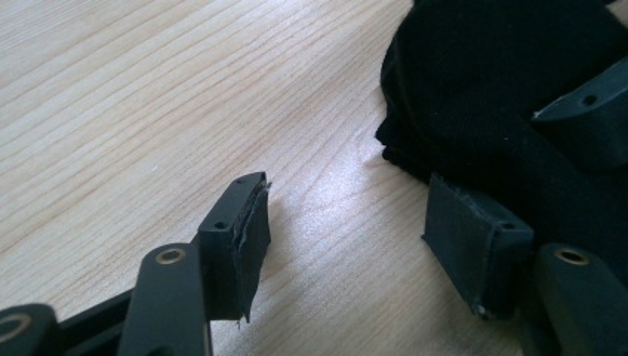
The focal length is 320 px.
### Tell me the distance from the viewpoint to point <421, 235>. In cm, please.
11

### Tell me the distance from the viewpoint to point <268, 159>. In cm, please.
12

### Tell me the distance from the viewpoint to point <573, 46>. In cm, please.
9

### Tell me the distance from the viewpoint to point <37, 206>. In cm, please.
12

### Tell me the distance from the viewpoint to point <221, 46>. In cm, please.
14

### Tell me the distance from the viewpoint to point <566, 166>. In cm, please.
9

